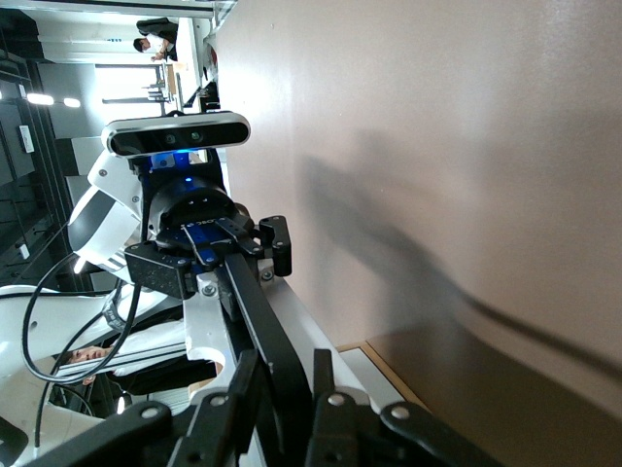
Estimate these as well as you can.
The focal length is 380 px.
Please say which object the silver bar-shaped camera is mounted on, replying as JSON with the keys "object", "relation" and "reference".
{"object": "silver bar-shaped camera", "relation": "on", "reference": "robot arm"}
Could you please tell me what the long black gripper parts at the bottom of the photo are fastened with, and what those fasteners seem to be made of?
Bolts, seemingly metal
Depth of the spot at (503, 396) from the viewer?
About 25.7 cm.
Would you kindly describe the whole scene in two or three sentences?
The photo is turned sideways and shows a white and black robot arm with a camera and looping black cables, beside a broad, plain beige-brown surface with shadows across it. Black gripper parts reach in from the bottom of the view. In the background is an indoor room with bright lights and a person in dark clothing near the top.
